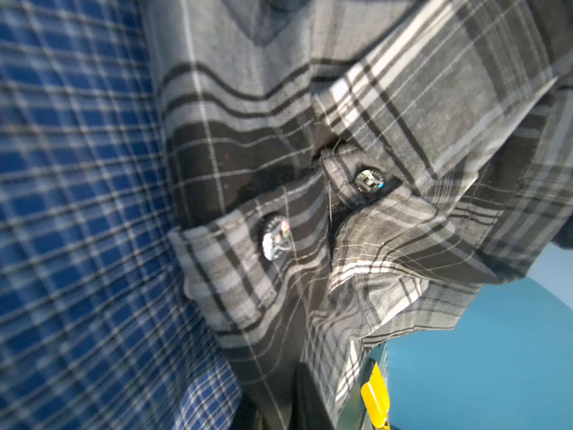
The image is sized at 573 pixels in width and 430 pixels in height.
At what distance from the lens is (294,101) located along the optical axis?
0.076 metres

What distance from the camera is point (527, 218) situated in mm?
132

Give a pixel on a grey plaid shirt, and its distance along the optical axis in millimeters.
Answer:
(350, 111), 89 millimeters

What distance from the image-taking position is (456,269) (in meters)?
0.138

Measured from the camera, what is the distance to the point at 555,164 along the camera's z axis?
11.6 centimetres

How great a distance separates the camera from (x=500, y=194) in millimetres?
132

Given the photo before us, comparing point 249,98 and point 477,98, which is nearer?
point 249,98

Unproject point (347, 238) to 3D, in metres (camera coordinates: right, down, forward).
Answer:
(0.032, 0.012, 0.124)

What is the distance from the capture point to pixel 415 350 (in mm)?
479

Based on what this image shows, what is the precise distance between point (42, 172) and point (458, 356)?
0.592 m

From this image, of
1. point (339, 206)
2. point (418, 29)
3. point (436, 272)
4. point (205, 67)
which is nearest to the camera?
point (205, 67)

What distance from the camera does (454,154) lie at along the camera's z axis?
10.4cm

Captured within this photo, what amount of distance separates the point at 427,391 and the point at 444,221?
563mm

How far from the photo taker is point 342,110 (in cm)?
8.8

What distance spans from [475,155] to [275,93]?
9.6cm

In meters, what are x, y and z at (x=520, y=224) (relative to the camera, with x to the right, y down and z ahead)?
(0.130, 0.005, 0.135)

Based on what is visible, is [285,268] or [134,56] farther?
[285,268]

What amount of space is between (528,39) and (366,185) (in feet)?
0.237
